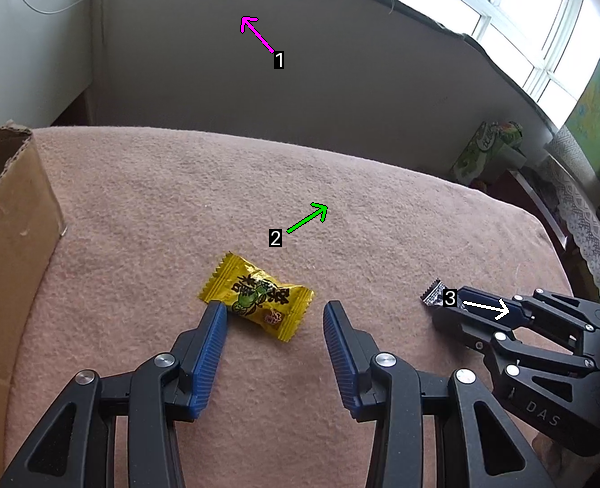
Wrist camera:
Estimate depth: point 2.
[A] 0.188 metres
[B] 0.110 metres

A

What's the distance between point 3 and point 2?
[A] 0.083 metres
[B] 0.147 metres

B

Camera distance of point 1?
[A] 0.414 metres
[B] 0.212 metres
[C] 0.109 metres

A

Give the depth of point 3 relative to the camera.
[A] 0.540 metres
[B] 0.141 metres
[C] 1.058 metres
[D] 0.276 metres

B

